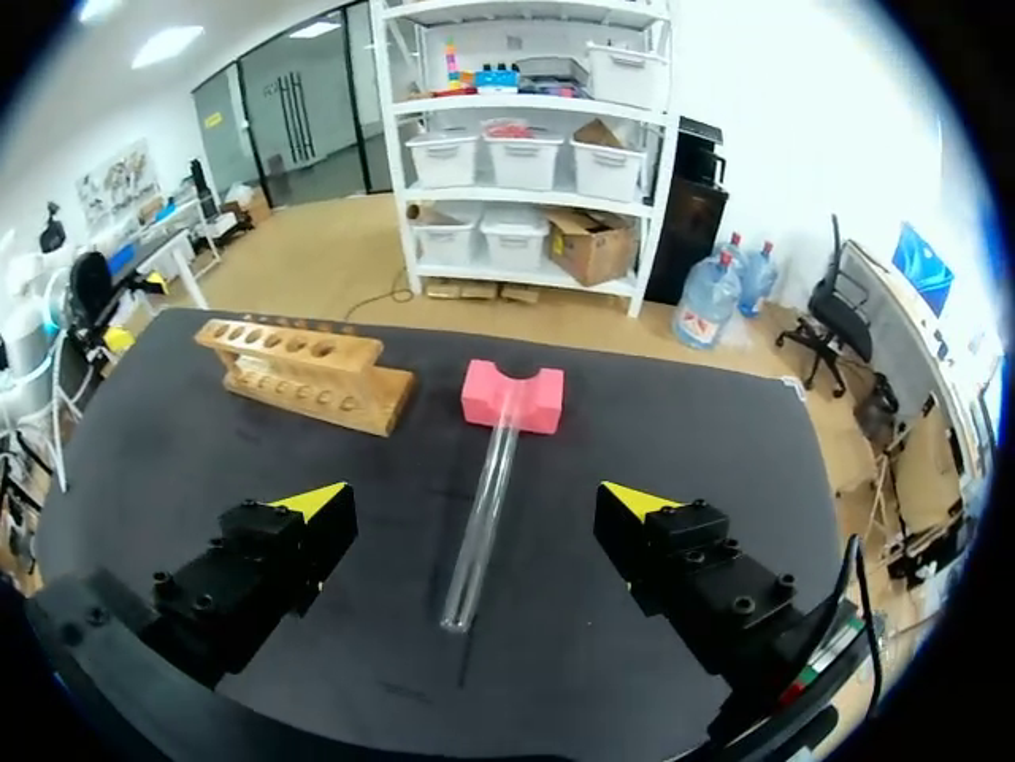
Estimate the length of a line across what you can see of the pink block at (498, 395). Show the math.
Real span ≈ 8.0 cm
Opposite edges: (462, 391), (561, 402)
Apparent span = √((561 - 462)² + (402 - 391)²) = 100 px
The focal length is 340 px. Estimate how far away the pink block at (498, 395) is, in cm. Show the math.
Depth = focal length × real span / apparent span = 340 × 8.0 / 100 = 27.2 cm
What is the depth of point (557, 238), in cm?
146.9
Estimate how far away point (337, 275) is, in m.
1.945
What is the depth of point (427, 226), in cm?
142.1
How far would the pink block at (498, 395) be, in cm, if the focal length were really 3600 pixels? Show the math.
Depth = focal length × real span / apparent span = 3600 × 8.0 / 100 = 288.0 cm
